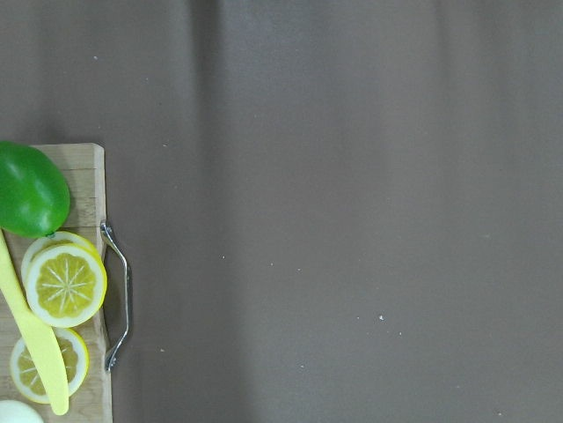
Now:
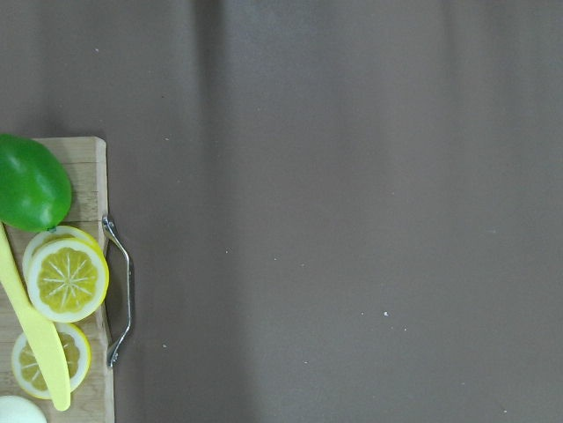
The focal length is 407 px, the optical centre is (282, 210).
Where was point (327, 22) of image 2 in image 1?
[323, 30]
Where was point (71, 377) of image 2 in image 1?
[69, 382]
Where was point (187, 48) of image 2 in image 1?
[185, 56]
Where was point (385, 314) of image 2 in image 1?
[381, 318]
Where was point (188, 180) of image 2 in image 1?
[186, 186]
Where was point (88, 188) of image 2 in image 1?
[86, 194]
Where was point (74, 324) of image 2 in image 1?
[72, 329]
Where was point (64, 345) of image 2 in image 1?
[63, 350]
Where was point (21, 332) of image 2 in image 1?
[20, 337]
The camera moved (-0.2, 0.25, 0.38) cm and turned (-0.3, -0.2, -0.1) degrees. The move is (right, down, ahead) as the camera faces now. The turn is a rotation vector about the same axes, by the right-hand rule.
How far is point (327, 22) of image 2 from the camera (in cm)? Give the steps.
Match in image 1: (323, 30)
Lens distortion: small
With the camera's turn undone = (323, 30) rotated by (0.3, 0.2, 0.1) degrees = (325, 27)
Disparity in y = 27 - 22 = 5 px, too small to triangulate
Depth by eye ≈ 33.1 cm
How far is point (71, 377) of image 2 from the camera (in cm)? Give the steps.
Match in image 1: (69, 382)
Lens distortion: small
With the camera's turn undone = (69, 382) rotated by (0.3, 0.2, 0.1) degrees = (71, 379)
Disparity in y = 379 - 377 = 2 px, too small to triangulate
Depth by eye ≈ 30.1 cm
